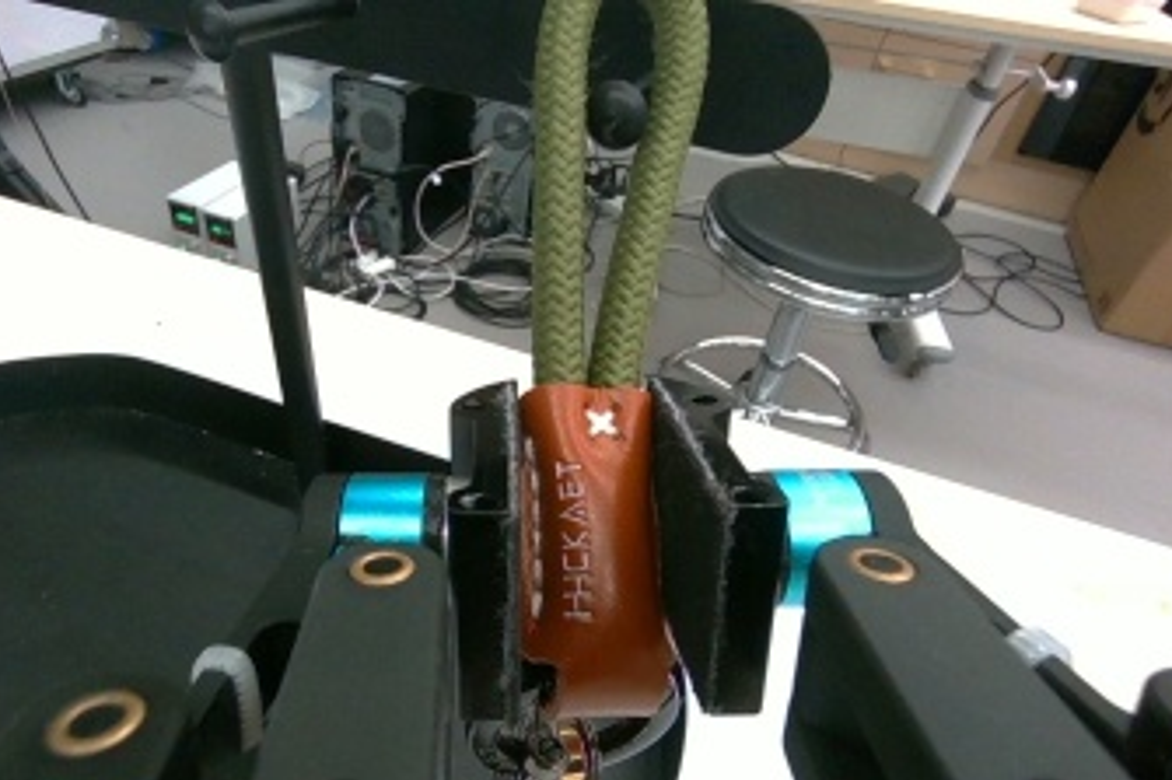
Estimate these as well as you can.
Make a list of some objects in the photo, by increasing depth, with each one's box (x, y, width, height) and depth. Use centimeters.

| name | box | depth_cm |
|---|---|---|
| black round stool | [661, 168, 301, 283] | 89.5 |
| white power supply box | [168, 161, 73, 94] | 143.0 |

